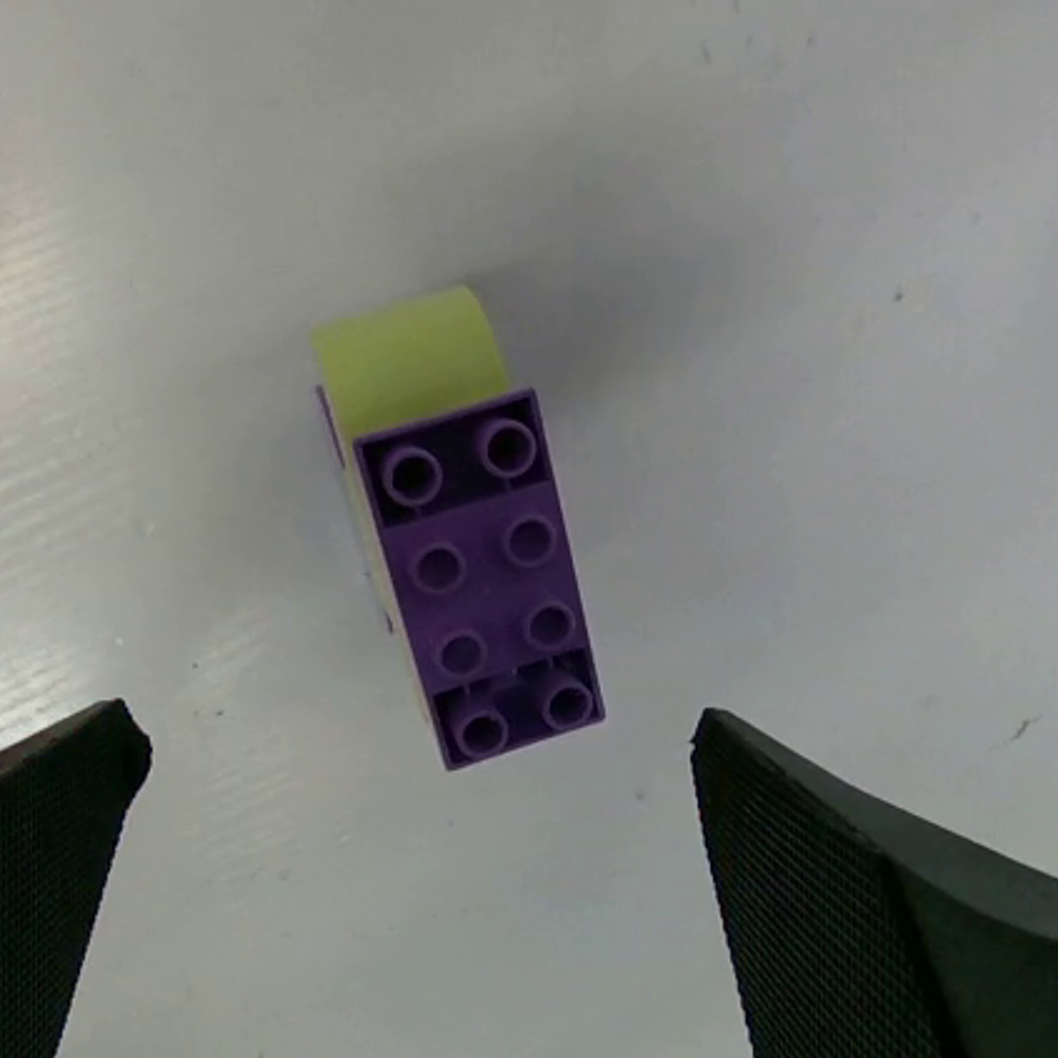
> will need to grip the purple brick, how wide is it
Measure in cm. No need to be exact.
Width-wise, the purple brick comes in at 3 centimetres.
> what depth is the purple brick at
Measure in cm. No need to be exact.
The distance between the lens and the purple brick is 16 centimetres.
